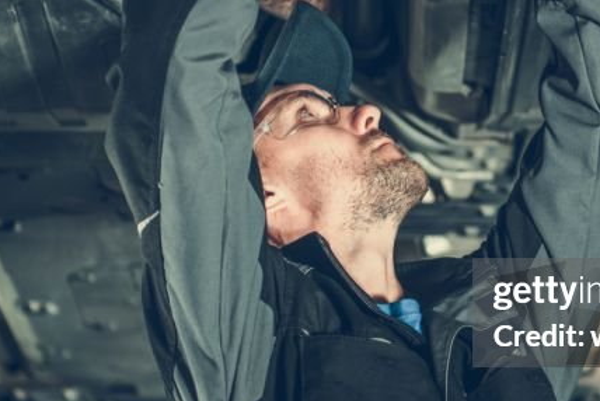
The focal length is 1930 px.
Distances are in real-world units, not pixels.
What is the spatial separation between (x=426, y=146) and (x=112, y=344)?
3.53 ft

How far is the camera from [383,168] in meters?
3.03

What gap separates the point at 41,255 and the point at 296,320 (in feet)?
4.85

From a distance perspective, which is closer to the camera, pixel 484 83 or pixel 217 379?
pixel 217 379

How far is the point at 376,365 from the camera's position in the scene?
2.71 meters

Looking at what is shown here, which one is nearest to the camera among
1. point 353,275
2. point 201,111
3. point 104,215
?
point 201,111

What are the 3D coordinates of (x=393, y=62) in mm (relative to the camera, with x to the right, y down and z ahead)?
(172, -254, 3555)

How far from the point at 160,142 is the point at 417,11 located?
0.83 meters

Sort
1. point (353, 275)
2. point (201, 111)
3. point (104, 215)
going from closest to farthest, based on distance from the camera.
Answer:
point (201, 111) < point (353, 275) < point (104, 215)

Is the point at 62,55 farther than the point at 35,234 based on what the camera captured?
No

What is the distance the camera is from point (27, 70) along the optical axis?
11.5 ft

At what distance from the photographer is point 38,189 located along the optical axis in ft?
12.9

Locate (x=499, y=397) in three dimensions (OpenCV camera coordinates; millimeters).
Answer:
(289, 284, 2798)

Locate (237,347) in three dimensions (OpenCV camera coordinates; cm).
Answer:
(-9, 20, 269)

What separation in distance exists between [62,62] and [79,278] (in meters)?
0.85

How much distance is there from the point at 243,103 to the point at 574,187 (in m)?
0.56

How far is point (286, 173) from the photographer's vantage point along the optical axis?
308 cm

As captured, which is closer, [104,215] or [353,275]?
[353,275]

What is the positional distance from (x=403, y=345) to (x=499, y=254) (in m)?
0.29

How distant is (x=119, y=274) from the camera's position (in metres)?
4.18

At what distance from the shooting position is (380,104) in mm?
3604

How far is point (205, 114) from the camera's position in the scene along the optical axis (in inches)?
102

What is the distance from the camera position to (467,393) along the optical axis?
9.34 ft
